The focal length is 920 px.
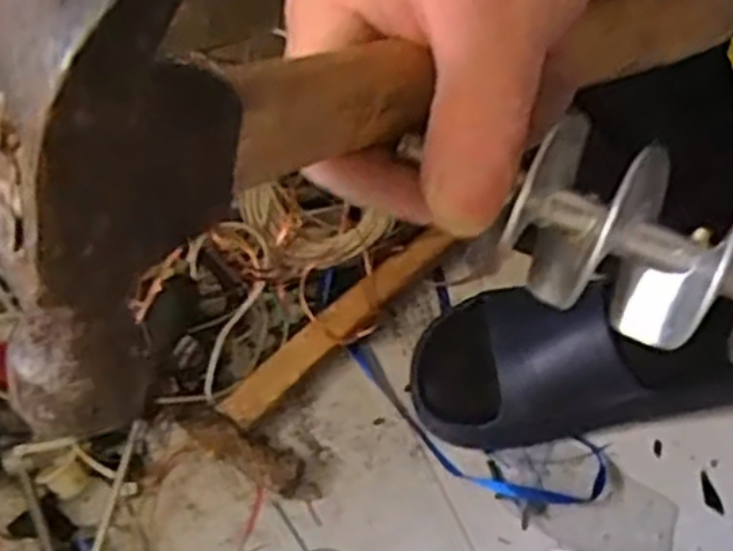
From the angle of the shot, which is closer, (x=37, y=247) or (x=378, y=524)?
(x=37, y=247)

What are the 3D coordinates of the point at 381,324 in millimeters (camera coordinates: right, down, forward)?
(11, 36, 669)

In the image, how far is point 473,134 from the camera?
0.755 feet

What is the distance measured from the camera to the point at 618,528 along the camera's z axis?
62.9 cm

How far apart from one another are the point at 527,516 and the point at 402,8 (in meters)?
0.460

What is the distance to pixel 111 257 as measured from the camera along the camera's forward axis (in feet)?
0.651

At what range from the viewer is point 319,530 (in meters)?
0.618

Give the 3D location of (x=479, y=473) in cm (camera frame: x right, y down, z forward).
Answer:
(7.9, 13.9, 64.2)

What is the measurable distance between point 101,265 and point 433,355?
0.488 metres

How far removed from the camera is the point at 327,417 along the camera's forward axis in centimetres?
65.0

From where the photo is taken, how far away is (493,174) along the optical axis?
23.2 centimetres

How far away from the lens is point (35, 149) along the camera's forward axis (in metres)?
0.170

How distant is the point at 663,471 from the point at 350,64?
0.511 m

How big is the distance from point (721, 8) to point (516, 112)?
16.5 cm

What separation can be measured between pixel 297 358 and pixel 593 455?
0.726 ft

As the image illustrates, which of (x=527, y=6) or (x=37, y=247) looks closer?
(x=37, y=247)

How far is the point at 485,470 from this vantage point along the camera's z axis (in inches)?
25.32

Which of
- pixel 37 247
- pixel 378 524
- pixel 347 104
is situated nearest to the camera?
pixel 37 247

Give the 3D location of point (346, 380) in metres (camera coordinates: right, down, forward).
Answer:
(-0.015, 0.075, 0.658)

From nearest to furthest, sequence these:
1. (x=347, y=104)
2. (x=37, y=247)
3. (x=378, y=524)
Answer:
1. (x=37, y=247)
2. (x=347, y=104)
3. (x=378, y=524)

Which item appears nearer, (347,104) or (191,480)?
(347,104)

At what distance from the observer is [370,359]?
0.664m

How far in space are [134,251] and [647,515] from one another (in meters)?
0.526
